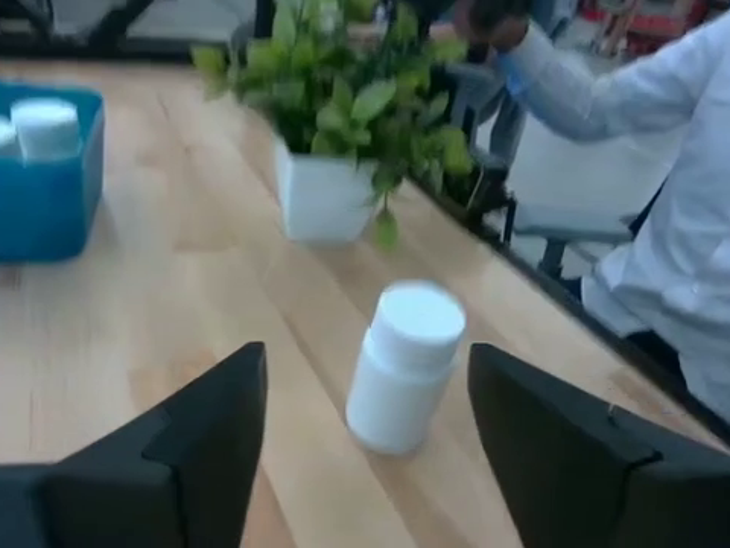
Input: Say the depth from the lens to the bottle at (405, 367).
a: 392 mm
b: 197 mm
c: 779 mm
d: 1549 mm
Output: b: 197 mm
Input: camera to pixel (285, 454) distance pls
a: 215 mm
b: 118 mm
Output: a: 215 mm
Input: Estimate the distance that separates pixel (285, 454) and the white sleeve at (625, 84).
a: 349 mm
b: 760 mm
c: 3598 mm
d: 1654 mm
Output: b: 760 mm
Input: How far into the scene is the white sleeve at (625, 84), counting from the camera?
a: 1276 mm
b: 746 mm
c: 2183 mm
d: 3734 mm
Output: b: 746 mm
